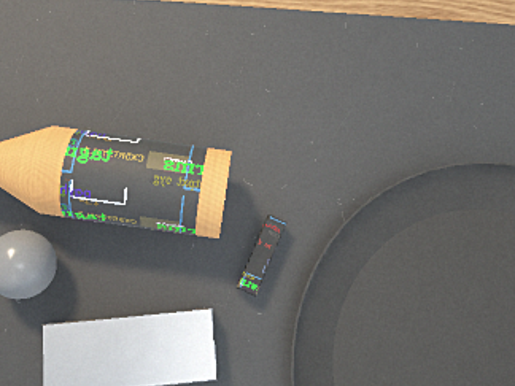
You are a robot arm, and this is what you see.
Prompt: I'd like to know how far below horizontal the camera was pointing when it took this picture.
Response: 78°

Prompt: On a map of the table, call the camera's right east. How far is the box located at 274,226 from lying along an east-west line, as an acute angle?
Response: 67°

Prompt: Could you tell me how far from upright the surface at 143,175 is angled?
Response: 88°

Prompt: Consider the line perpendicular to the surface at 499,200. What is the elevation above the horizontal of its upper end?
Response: 67°

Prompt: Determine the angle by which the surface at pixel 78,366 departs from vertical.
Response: 90°

